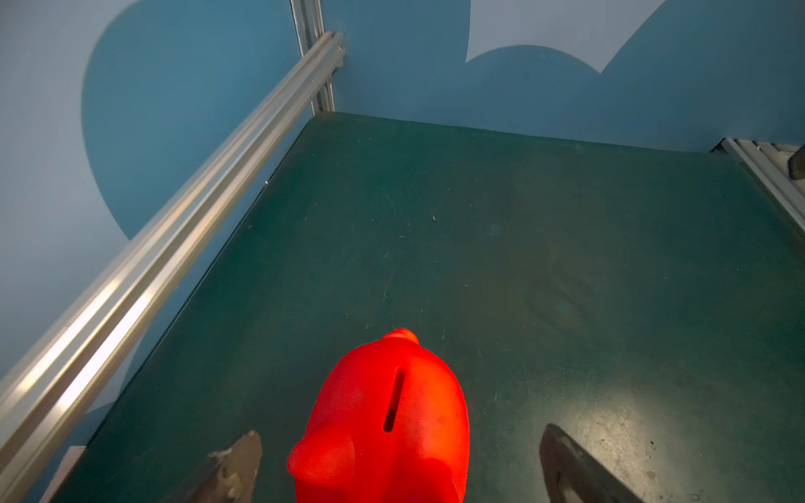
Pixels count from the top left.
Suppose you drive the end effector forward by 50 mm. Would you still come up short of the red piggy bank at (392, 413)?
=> no
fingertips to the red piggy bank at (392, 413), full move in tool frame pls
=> left 3 mm; down 42 mm; forward 33 mm
